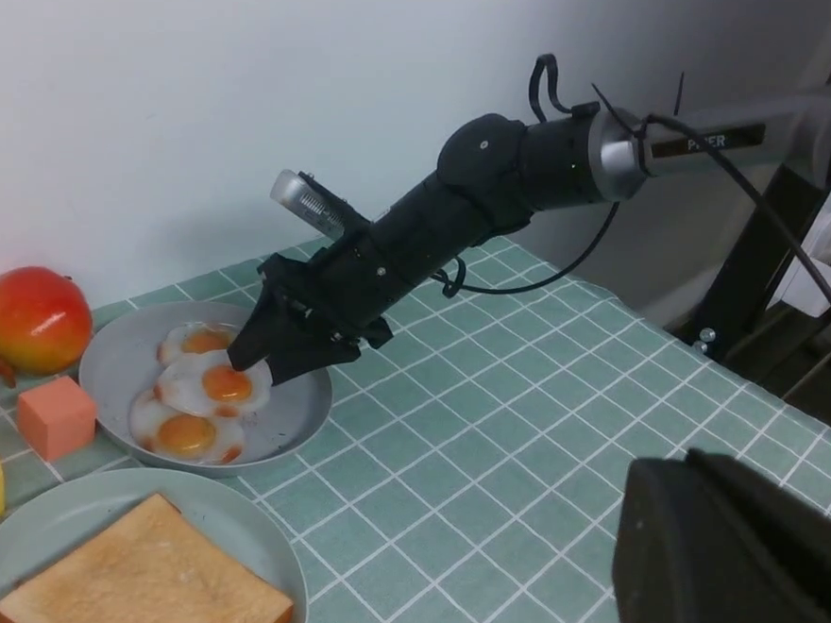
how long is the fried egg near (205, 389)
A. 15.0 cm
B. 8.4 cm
B.

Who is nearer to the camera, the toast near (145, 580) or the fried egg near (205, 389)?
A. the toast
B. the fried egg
A.

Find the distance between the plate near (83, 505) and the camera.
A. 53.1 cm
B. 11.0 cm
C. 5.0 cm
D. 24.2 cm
A.

